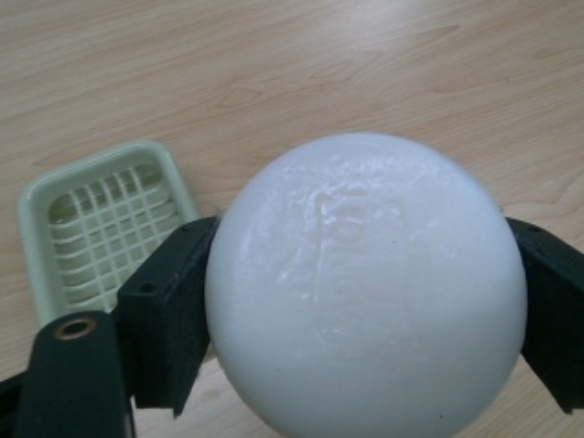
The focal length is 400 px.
Distance to the spot at pixel (506, 28) exceeds distance to the spot at pixel (81, 285) by how much? Answer in inches. About 3.8 inches.
Can you tell me whether the spot at pixel (404, 198) or the spot at pixel (83, 137) is closer to the camera? Pretty sure it's the spot at pixel (404, 198).
What margin of depth does the spot at pixel (41, 95) have over the spot at pixel (504, 183)? Answer in inches. That's about 1.6 inches.
